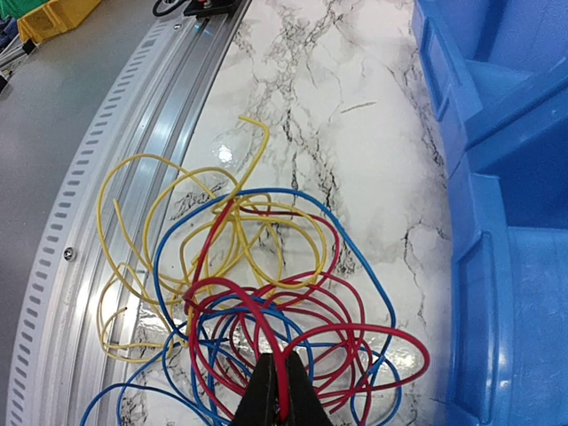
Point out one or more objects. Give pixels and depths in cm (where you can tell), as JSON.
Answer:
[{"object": "yellow box", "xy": [49, 18], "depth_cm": 37.9}, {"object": "blue bin", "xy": [506, 177], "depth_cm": 11.0}, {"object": "red cable", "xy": [252, 306]}, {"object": "metal rail", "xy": [133, 133], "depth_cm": 24.0}]

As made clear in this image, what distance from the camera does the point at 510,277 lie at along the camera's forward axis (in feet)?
0.304

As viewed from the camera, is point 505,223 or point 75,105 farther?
point 75,105

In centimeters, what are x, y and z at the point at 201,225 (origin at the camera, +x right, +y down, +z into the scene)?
(-4.8, 0.9, 18.9)

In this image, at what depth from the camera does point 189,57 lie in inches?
10.82

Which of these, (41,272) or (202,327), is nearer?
(202,327)

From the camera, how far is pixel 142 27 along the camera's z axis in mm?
335

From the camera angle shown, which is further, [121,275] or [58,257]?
[58,257]

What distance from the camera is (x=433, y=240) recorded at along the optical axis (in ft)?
0.522

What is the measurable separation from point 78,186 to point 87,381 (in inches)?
6.26

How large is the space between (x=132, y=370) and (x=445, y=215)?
210 millimetres

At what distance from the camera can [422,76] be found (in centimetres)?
21.4

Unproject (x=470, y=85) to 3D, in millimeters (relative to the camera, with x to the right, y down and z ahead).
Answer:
(102, -65, 129)

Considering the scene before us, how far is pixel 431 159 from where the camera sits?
0.593ft

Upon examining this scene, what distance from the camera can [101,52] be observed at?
33.1cm

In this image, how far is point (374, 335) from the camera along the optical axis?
0.472 ft

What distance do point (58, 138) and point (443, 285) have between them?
1.206ft

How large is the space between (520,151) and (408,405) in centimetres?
13.0
